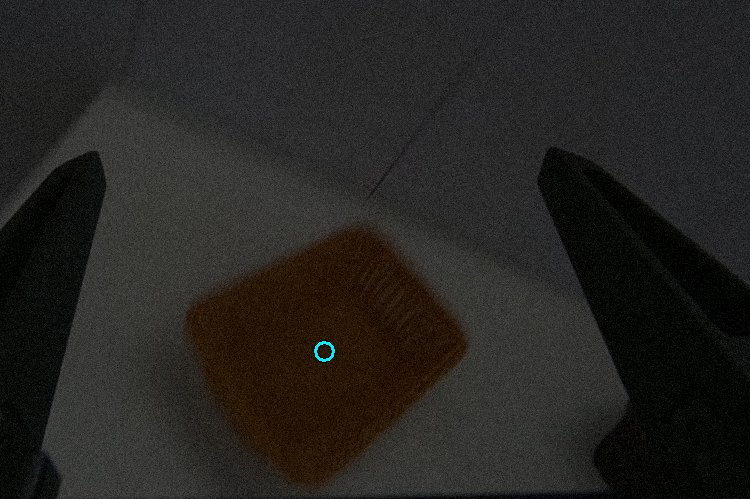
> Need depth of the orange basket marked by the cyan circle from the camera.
~67.7 centimetres
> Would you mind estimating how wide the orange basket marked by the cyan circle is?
~20.3 centimetres
